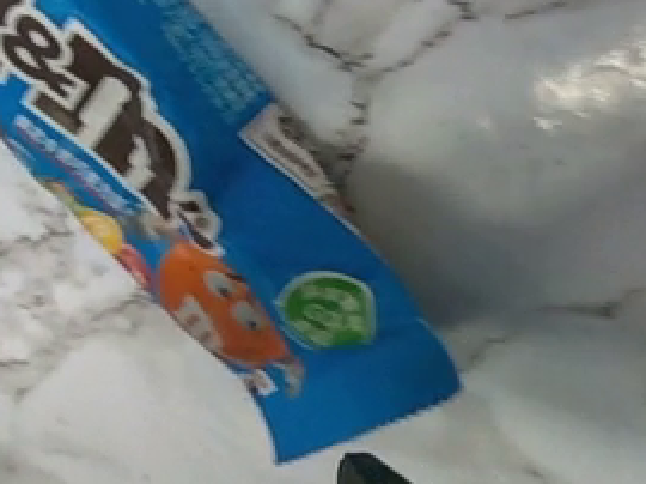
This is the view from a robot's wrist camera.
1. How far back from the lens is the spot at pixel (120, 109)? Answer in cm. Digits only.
15.4
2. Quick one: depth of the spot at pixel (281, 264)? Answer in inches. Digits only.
6.1
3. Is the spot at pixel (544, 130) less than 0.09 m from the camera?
no
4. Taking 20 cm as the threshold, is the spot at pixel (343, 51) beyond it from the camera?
no
